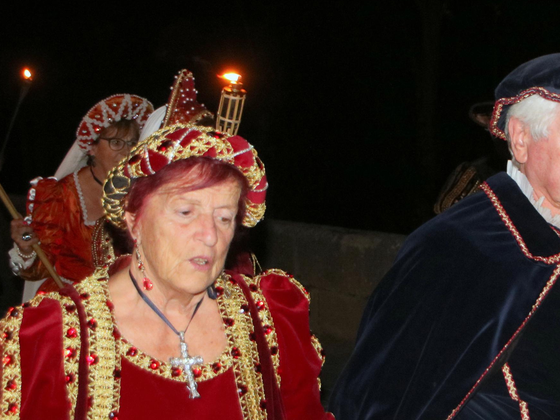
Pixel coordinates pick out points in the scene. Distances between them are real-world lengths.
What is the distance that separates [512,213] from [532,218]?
0.16 ft

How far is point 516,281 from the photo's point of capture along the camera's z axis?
8.88 ft

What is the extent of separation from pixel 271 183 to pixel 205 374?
21423 mm

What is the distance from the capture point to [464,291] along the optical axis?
272 centimetres

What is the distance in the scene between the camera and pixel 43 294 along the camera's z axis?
2666 millimetres

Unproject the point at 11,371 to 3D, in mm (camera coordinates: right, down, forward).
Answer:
(-522, 315, 2487)

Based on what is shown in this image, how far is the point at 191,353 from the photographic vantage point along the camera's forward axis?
2.68 metres

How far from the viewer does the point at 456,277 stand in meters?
2.75

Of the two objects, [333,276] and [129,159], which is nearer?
[129,159]

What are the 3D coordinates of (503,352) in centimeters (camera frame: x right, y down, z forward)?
(49, 31, 268)

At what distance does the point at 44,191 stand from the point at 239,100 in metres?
2.90

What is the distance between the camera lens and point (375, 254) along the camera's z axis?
32.3 ft

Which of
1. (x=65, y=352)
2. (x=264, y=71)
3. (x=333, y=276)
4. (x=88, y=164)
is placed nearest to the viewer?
(x=65, y=352)

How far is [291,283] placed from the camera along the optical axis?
2906 mm

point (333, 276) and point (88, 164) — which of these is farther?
point (333, 276)

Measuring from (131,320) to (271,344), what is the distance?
0.32 metres

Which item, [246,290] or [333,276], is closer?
[246,290]

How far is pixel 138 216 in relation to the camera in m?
2.68

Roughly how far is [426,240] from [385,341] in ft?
0.81

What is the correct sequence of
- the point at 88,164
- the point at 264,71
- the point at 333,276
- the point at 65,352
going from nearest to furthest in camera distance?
the point at 65,352 < the point at 88,164 < the point at 333,276 < the point at 264,71

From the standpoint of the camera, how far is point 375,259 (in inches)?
388

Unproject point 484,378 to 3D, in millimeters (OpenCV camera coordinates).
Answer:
(446, 369, 2697)

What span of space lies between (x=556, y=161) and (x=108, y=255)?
8.40ft
